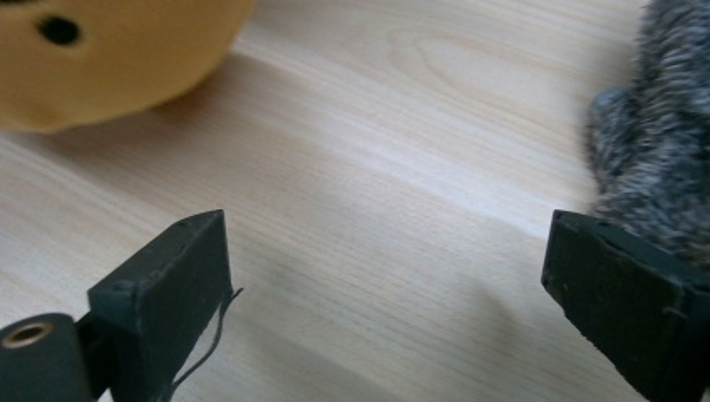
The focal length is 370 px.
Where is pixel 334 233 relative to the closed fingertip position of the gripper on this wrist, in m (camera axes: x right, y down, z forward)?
(-0.015, 0.004, 0.007)

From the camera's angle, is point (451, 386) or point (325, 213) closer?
point (451, 386)

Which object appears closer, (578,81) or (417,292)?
(417,292)

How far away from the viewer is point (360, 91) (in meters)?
0.146

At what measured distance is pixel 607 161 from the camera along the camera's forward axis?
0.125m

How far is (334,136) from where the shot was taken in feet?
0.446

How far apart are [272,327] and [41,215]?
0.284 feet

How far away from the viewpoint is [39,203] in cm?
12.1

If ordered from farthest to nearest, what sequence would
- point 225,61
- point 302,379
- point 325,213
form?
point 225,61 > point 325,213 > point 302,379

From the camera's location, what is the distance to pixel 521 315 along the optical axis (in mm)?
109

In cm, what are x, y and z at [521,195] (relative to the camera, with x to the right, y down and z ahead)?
(5.9, -0.2, 12.7)

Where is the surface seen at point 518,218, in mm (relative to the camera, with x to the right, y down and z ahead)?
(56, 6, 123)

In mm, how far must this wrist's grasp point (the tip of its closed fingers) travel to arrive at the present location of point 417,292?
24

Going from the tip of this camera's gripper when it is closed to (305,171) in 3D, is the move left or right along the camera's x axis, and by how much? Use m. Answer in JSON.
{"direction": "left", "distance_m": 0.026}

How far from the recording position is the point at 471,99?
0.480 feet

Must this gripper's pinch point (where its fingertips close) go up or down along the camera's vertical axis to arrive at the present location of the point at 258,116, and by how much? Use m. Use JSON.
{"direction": "up", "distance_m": 0.039}

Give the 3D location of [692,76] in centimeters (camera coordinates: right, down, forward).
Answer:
(9.6, -3.5, 10.3)

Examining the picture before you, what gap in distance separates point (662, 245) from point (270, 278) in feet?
0.378

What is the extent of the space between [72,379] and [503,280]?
107 mm

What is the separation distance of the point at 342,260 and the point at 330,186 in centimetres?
2.7

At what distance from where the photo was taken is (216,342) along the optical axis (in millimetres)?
103

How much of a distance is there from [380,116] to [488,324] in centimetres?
8.2

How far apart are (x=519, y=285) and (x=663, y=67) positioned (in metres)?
0.080

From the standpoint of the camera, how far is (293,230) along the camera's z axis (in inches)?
4.68

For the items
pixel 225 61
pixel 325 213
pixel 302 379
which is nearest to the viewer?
pixel 302 379

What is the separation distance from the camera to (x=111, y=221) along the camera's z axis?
11.9cm
